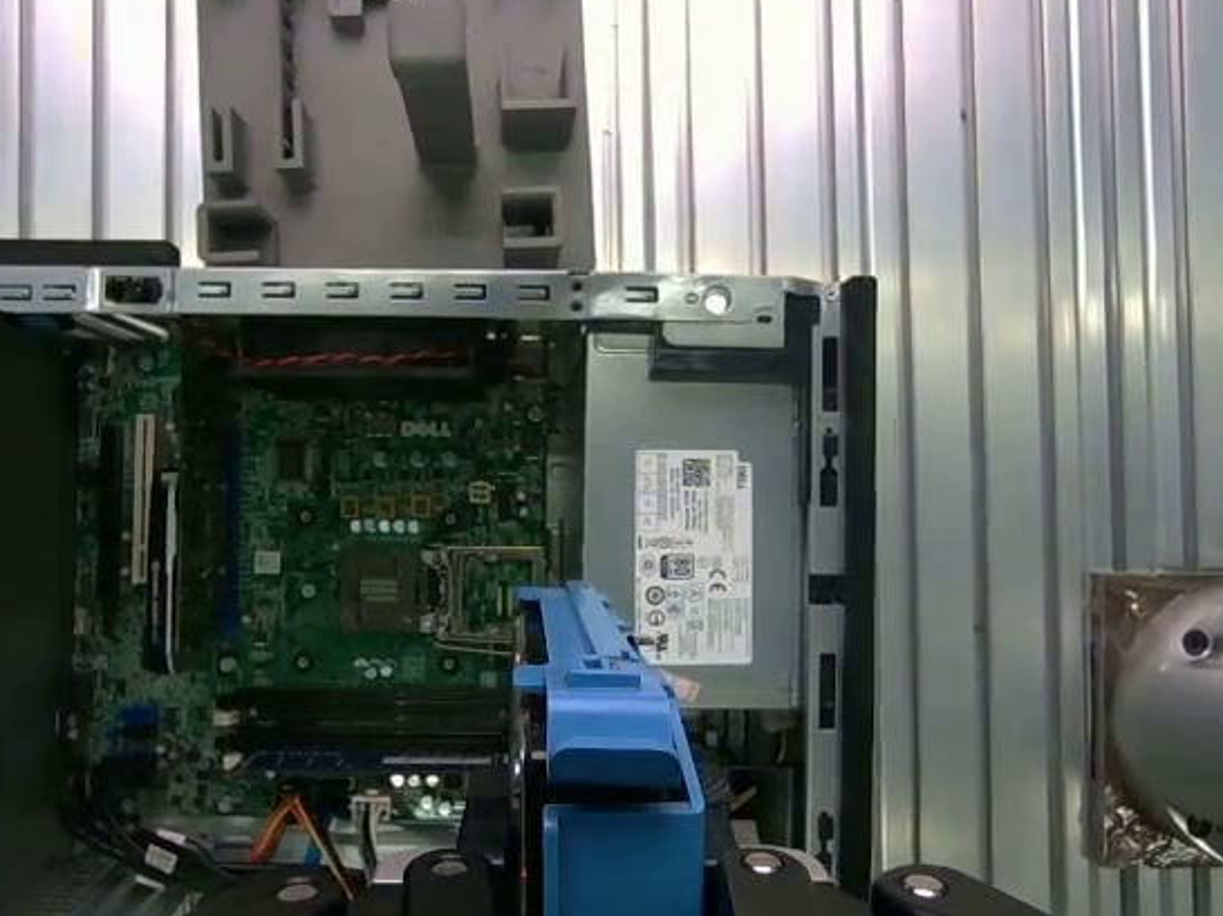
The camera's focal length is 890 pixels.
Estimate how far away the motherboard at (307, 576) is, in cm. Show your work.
Real size: about 23.8 cm
Edge pixels: (78, 571), (540, 583)
Apparent size = sqrt((540 - 78)^2 + (583 - 571)^2) = 462 px
Distance = focal length * real size / apparent size = 890 * 23.8 / 462 = 45.8 cm
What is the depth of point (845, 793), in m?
0.309
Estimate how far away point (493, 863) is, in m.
0.121
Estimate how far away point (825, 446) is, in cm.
31.3
